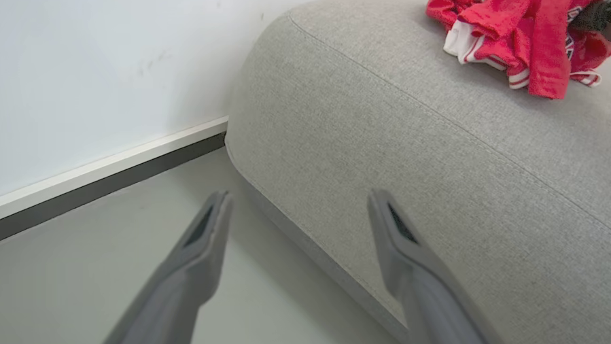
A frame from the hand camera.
<question>The red clothing near 523,23 and the point at 208,69: which one is nearer to the camera? Reply in plain English.</question>
<answer>From the camera's viewpoint, the closer of the red clothing near 523,23 and the point at 208,69 is the red clothing near 523,23.</answer>
<question>How much deeper does the point at 185,176 sit in the image than the light-grey seat near 468,186? In m, please. Reply in plain English.</question>
<answer>From the camera, the point at 185,176 is more distant than the light-grey seat near 468,186 by 0.289 m.</answer>
<question>Could you estimate how far the point at 527,136 is from the camera? In m, please. Reply in plain English.</question>
<answer>From where the picture was taken, the point at 527,136 is about 0.298 m away.</answer>
